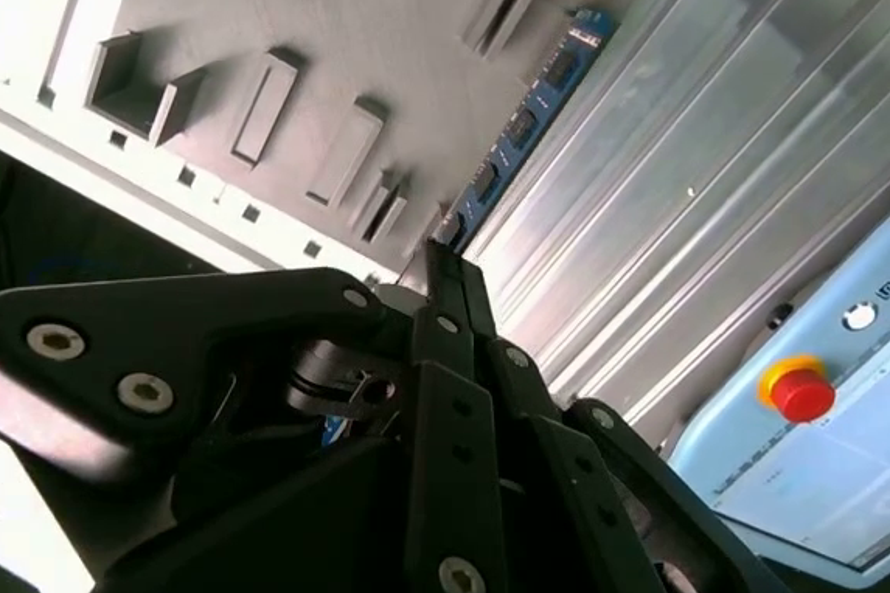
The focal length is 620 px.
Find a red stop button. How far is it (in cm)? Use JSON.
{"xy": [803, 395], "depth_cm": 32.7}
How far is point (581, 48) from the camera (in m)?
0.158
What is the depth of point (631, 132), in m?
0.319
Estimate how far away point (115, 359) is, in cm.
7.6
